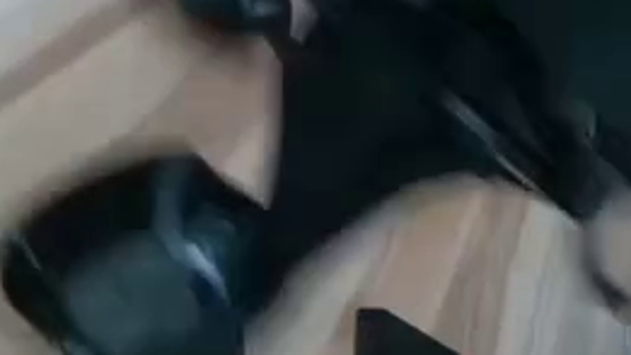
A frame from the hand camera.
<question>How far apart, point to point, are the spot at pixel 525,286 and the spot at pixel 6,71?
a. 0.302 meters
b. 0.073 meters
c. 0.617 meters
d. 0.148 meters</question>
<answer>a. 0.302 meters</answer>
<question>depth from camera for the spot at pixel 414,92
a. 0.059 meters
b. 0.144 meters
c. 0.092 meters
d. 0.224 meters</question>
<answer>d. 0.224 meters</answer>
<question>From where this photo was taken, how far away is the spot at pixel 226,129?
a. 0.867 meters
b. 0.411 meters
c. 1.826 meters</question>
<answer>b. 0.411 meters</answer>
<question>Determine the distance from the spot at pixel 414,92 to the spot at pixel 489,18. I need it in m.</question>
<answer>0.028 meters</answer>
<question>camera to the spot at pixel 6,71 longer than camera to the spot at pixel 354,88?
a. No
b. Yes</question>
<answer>b. Yes</answer>
